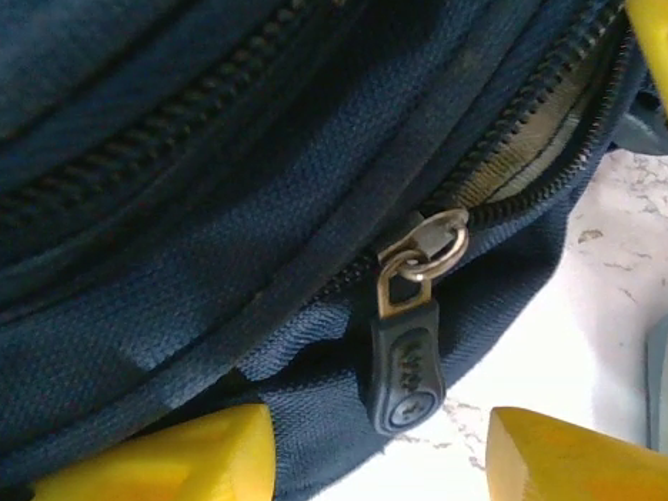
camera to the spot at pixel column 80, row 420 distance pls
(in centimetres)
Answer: The spot at pixel column 80, row 420 sits about 7 cm away.
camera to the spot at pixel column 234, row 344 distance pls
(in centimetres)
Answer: The spot at pixel column 234, row 344 sits about 7 cm away.
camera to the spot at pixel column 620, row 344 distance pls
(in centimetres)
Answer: The spot at pixel column 620, row 344 sits about 24 cm away.
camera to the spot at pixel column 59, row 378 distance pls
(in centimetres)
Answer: The spot at pixel column 59, row 378 sits about 6 cm away.
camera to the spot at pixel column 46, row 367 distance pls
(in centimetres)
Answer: The spot at pixel column 46, row 367 sits about 6 cm away.
